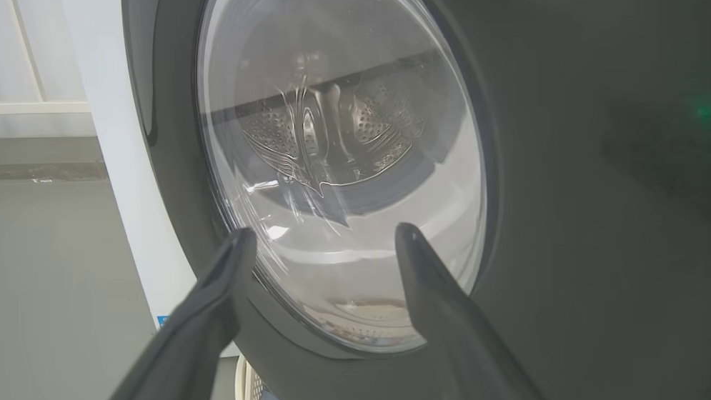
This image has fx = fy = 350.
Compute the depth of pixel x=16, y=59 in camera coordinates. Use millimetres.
957 mm
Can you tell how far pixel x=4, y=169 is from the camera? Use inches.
41.7 in
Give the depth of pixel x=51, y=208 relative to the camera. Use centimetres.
98.1 cm
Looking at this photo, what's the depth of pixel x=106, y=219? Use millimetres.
962 mm
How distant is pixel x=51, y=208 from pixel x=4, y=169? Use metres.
0.291 m
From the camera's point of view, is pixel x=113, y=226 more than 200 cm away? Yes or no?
no
